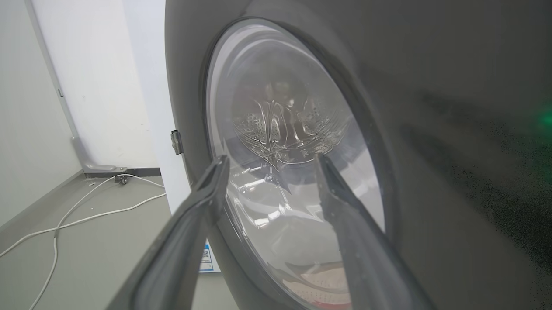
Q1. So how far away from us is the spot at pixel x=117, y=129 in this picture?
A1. It's about 39.4 inches away.

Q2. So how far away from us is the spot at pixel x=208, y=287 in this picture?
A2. It's about 23.9 inches away.

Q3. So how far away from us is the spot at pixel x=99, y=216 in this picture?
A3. It's about 34.3 inches away.

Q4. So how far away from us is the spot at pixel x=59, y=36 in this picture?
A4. It's about 31.6 inches away.

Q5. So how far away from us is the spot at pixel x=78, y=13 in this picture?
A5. It's about 30.3 inches away.

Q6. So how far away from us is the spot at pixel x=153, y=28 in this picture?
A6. It's about 13.4 inches away.

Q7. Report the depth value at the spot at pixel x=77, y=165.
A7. 40.7 inches.

